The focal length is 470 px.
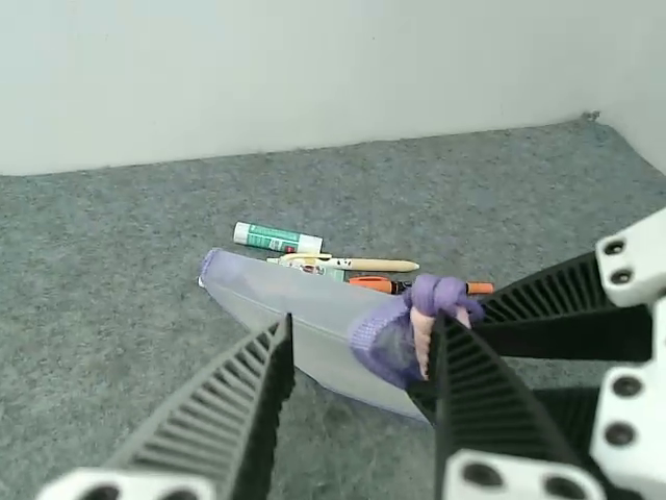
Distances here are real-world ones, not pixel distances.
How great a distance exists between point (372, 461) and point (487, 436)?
233mm

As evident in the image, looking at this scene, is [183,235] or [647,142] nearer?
[183,235]

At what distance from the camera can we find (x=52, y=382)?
27.4 cm

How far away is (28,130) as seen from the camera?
369 mm

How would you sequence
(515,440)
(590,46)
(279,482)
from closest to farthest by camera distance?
(515,440)
(279,482)
(590,46)

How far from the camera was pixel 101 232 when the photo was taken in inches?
13.18

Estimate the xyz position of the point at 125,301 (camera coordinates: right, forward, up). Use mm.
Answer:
(-130, 311, -36)

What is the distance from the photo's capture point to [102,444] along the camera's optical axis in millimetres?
259

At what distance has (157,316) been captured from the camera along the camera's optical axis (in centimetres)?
30.9

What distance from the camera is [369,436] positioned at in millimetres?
298

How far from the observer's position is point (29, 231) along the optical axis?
12.76 inches

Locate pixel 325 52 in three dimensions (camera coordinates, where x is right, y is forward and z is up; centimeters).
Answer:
(0.0, 45.8, 18.6)

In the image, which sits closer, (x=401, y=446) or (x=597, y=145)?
(x=401, y=446)

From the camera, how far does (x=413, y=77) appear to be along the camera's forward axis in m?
0.50

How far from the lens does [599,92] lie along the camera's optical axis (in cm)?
56.9

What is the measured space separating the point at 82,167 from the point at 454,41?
1.207 ft

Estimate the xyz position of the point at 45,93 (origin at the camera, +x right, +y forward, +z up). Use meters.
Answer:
(-0.230, 0.392, 0.126)

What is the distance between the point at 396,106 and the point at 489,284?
0.21 metres

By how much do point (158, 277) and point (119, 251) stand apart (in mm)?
34

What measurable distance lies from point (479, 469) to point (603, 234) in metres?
0.45

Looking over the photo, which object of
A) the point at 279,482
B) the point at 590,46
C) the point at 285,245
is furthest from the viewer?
the point at 590,46

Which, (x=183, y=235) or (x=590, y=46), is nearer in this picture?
(x=183, y=235)

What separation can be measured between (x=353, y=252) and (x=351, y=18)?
0.23m
